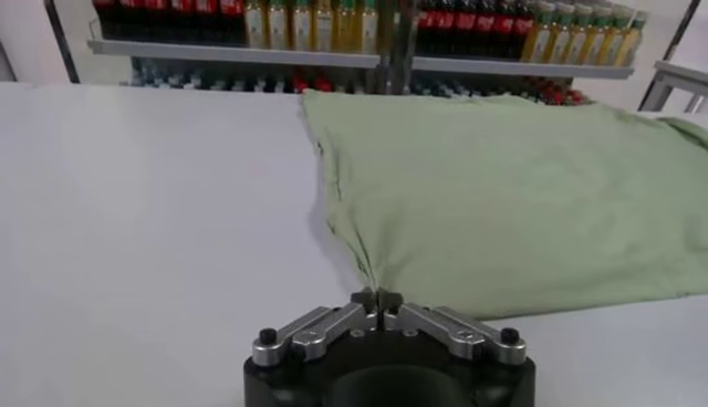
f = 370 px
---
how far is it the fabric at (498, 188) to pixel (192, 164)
12.1 inches
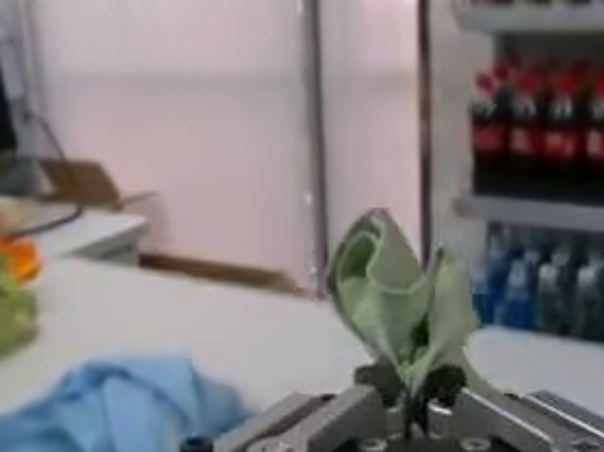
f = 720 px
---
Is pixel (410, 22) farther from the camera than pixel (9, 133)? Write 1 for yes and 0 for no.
1
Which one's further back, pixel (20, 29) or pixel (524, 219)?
pixel (20, 29)
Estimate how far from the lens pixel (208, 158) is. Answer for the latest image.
96.3 inches
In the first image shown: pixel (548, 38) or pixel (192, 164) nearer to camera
pixel (192, 164)
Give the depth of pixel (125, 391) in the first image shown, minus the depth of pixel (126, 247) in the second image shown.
-36.7 inches
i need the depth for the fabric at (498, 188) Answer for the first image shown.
14.4 inches
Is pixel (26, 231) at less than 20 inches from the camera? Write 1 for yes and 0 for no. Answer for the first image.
1
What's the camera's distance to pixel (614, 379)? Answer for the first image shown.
7.9 inches
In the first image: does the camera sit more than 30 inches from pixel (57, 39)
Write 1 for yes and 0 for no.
1
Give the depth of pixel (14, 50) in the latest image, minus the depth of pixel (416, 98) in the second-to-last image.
85.9 inches
